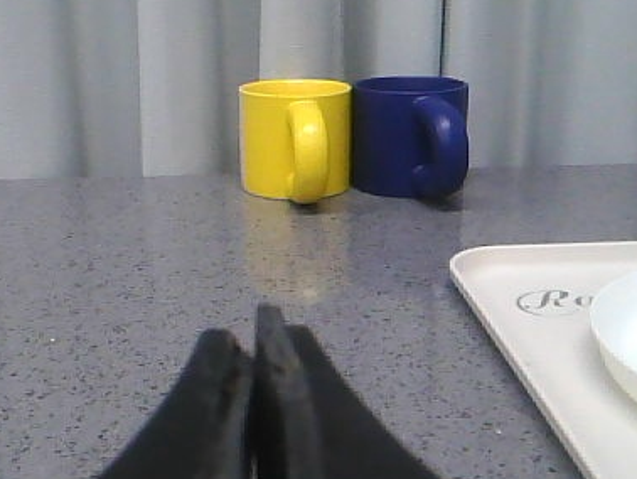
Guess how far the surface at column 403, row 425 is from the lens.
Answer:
326 mm
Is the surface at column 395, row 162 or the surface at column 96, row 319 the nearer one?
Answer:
the surface at column 96, row 319
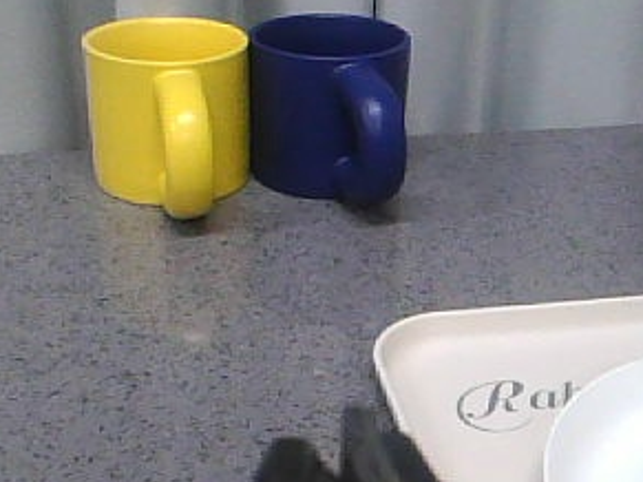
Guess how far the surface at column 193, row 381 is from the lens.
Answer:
435 mm
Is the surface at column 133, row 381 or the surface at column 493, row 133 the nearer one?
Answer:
the surface at column 133, row 381
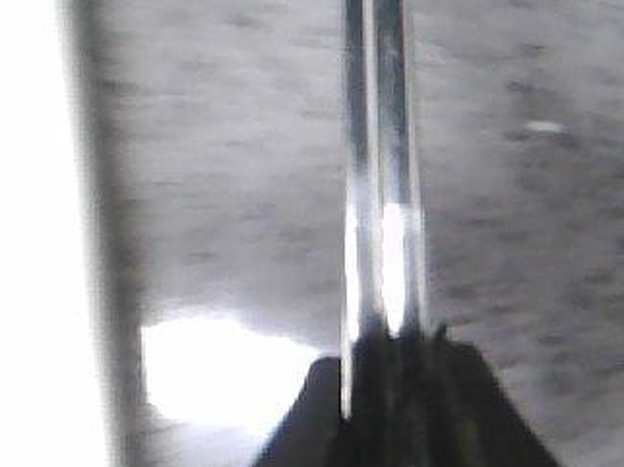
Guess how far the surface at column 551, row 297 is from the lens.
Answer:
164 mm
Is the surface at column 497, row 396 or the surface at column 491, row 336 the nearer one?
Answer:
the surface at column 497, row 396
